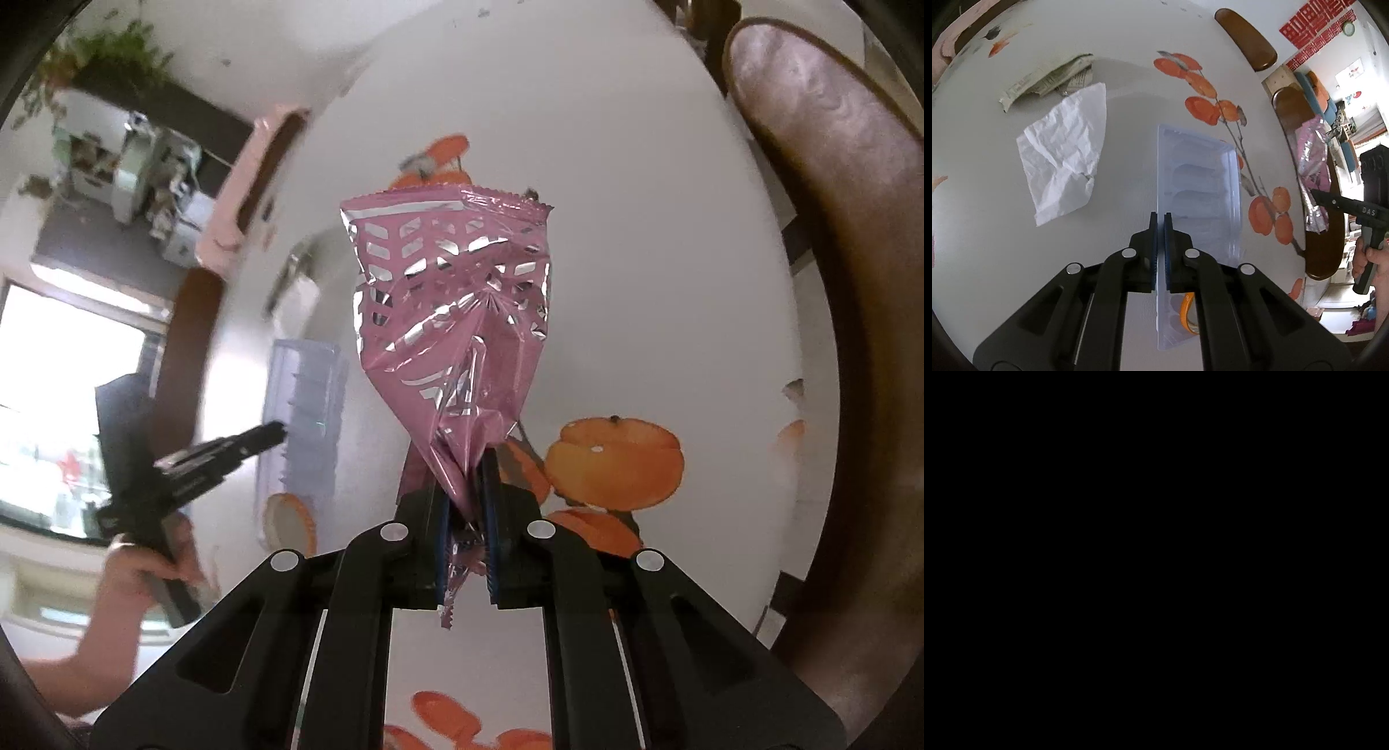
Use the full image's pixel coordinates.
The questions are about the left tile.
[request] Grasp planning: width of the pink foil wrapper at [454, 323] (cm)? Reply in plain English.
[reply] The width of the pink foil wrapper at [454, 323] is 5.8 cm.
